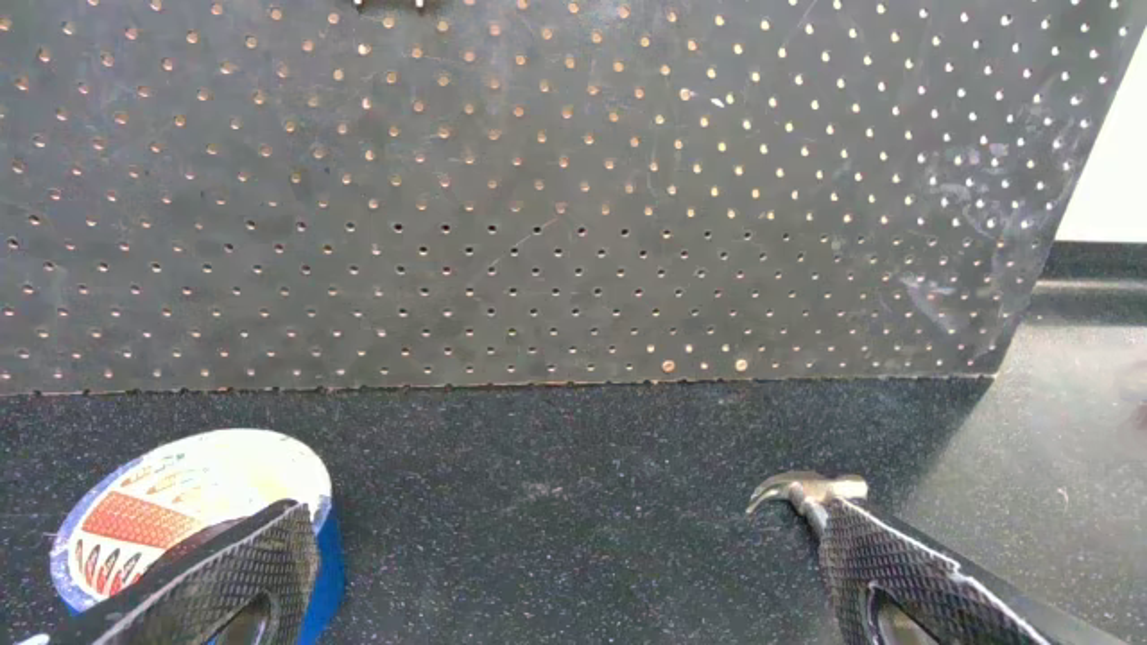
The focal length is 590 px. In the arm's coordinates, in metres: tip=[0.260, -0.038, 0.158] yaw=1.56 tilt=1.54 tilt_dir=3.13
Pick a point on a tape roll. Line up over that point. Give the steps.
Tape roll: at (180, 511)
Spot straight below the gripper: below the picture
Offset right in the picture ≈ -0.162 m
Offset up in the picture ≈ 0.104 m
Picture right, in the arm's axes = (cos(yaw), sin(yaw)) = (cos(1.56), sin(1.56)) = (0.011, 1.000)
Picture up, in the arm's axes = (-sin(yaw), cos(yaw)) = (-1.000, 0.011)
Move = offset right * picture right + offset up * picture up = -0.162 * (0.011, 1.000) + 0.104 * (-1.000, 0.011) = (-0.106, -0.161) m
Goal = tip + move = (0.260, -0.038) + (-0.106, -0.161) = (0.154, -0.199) m
Distance to move = sqrt((-0.106)^2 + (-0.161)^2) = 0.193 m
Already lined up (within 0.02 m)? 0.193 >= 0.02, so no
